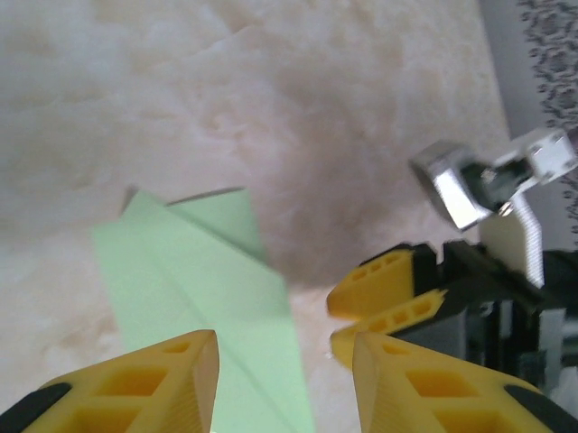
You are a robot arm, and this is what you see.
### Along the approach vector, what's the offset from the TCP to the paper @ [179, 280]? Reply in plain English.
About 0.096 meters along the axis.

### Which direction and how far sideways to align the fingertips with the paper @ [179, 280]? Reply in plain English.
Looks like 0.060 meters left.

